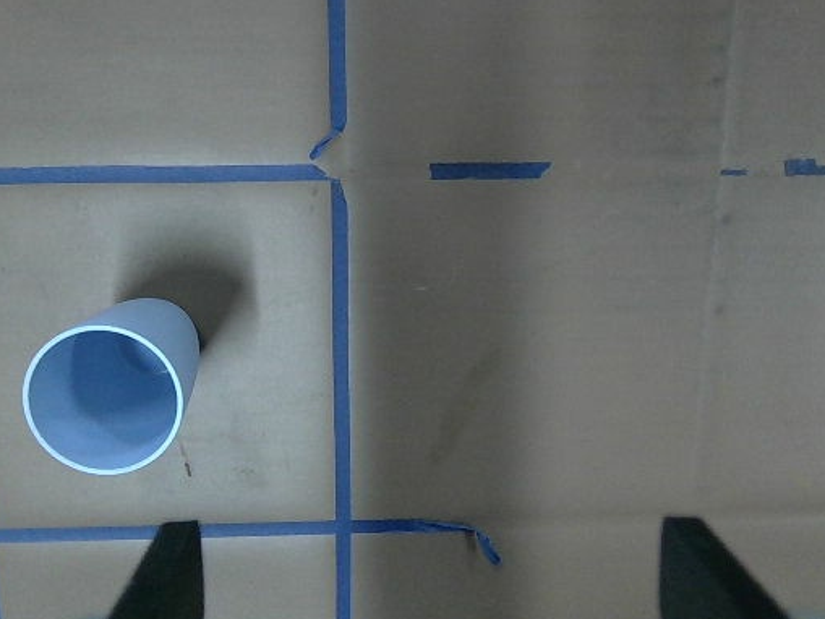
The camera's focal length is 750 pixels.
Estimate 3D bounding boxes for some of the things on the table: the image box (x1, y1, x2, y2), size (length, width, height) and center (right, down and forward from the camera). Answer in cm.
blue plastic cup: [23, 298, 199, 475], [7.9, 7.8, 10.0], [-16.1, 3.2, 42.3] cm

